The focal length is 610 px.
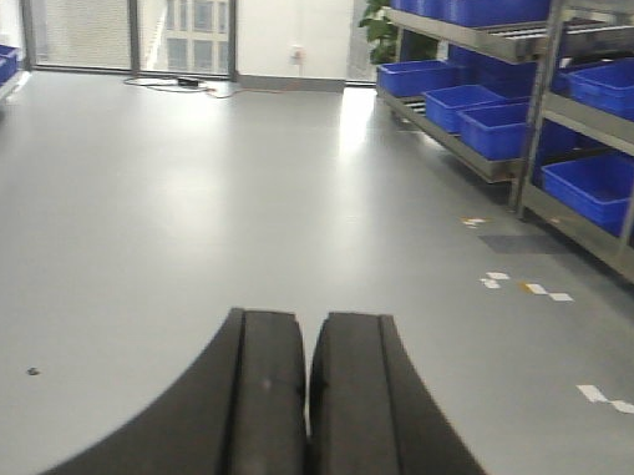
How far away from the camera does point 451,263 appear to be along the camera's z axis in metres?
2.242

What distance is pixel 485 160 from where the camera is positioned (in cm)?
298.7

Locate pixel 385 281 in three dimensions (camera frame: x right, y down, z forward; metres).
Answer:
(0.228, 0.145, 2.077)

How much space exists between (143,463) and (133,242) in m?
2.179

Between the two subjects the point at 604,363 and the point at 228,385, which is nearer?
the point at 228,385

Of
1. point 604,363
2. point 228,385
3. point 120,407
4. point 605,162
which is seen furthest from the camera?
point 605,162

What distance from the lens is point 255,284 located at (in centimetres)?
197.3

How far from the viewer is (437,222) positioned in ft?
8.309

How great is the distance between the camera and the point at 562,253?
2.407 m

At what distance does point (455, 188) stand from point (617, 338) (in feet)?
3.750

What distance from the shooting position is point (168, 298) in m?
1.865

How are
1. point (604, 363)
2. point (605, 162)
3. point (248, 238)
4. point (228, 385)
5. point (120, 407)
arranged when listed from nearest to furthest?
point (228, 385) < point (120, 407) < point (604, 363) < point (248, 238) < point (605, 162)

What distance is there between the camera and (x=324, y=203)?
257.8cm

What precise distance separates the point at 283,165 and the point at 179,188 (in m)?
0.553

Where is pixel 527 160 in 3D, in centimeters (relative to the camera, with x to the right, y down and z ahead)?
(94.1, -34.7, 282.2)

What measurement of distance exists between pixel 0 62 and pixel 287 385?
13.088ft

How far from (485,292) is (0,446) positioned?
146.2cm

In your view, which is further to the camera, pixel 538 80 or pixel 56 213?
pixel 538 80

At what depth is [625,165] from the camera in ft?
8.864

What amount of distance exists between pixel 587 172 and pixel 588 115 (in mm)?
345

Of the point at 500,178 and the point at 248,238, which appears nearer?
the point at 248,238

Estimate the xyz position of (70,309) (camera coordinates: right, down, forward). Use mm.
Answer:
(-709, 208, 1777)

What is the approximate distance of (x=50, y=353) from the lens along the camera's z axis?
1590mm
